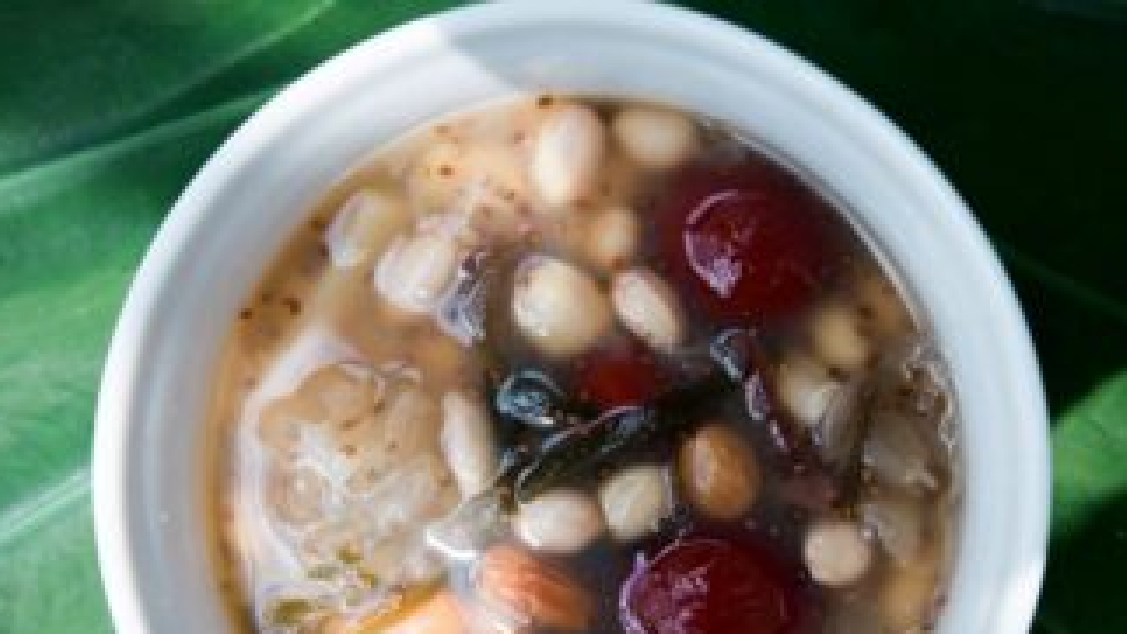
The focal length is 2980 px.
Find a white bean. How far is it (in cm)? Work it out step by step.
Location: (467, 443)
Opposite edges: (456, 394), (477, 492)
Apparent size = √((477 - 456)² + (492 - 394)²) = 100 px
Physical size ≈ 1.2 cm
Depth = focal length × physical size / apparent size = 2980 × 1.2 / 100 = 35.8 cm
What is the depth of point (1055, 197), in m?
0.370
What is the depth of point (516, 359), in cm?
36.2
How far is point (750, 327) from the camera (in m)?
0.360
